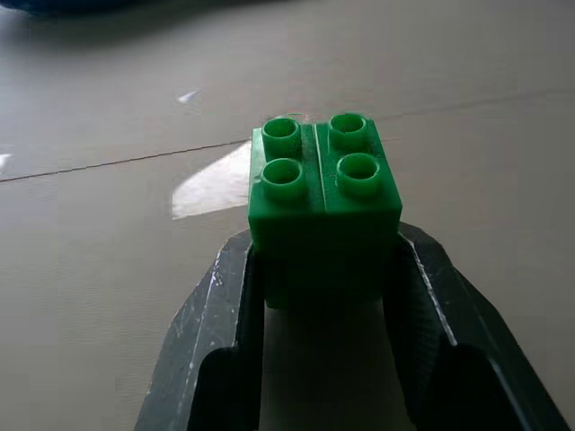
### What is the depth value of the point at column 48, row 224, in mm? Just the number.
136

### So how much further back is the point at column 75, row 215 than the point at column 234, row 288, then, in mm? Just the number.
71

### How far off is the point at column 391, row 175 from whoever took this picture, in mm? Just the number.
75

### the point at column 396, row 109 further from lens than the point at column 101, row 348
Yes

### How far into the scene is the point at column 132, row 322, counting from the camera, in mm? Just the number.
100

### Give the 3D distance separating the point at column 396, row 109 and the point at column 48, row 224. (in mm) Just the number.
160

